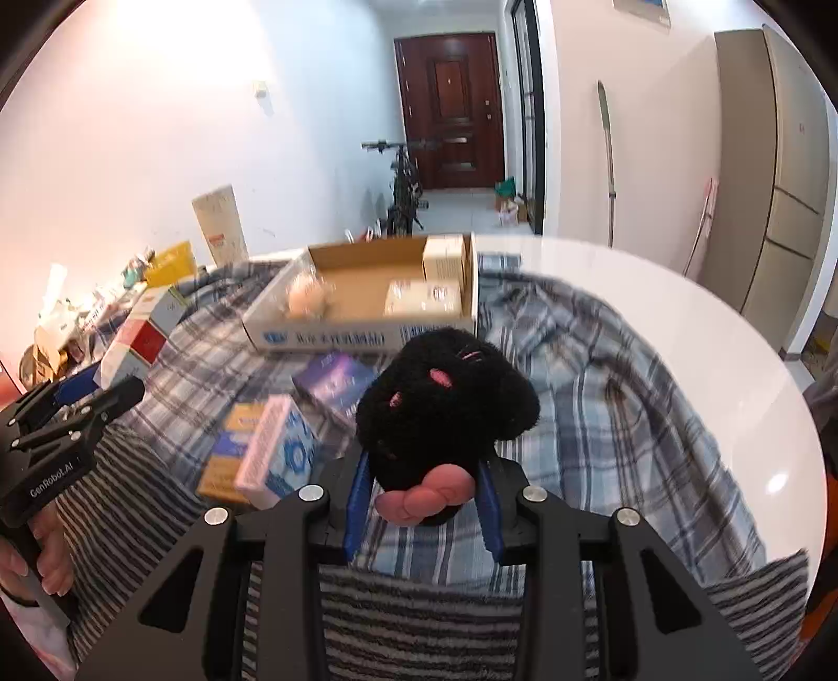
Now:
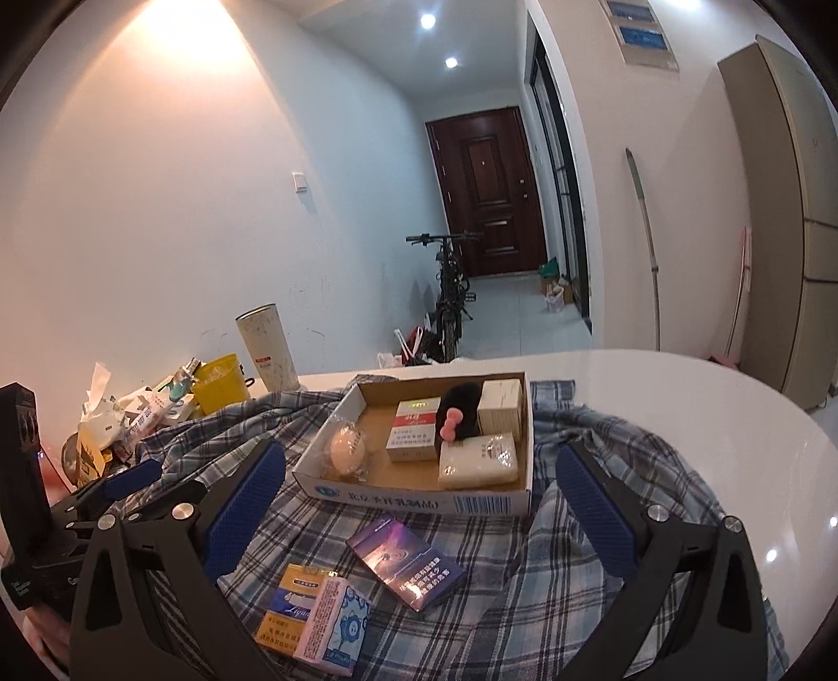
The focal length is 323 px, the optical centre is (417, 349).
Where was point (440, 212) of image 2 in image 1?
[399, 125]
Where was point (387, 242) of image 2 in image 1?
[342, 148]
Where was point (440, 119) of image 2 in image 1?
[410, 36]
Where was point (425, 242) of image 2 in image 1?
[381, 149]
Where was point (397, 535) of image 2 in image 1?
[344, 365]
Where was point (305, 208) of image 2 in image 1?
[263, 111]
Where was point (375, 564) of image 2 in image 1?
[321, 394]
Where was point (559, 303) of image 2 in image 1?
[513, 220]
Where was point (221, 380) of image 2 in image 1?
[175, 263]
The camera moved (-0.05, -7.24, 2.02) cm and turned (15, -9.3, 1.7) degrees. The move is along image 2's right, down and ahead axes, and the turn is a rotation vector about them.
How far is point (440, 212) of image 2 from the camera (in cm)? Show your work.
Same point in image 1: (399, 125)
Lens distortion: too large to triangulate
Estimated depth ≈ 363.2 cm
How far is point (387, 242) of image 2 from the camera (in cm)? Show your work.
Same point in image 1: (342, 148)
Lens distortion: too large to triangulate
Estimated depth ≈ 212.7 cm
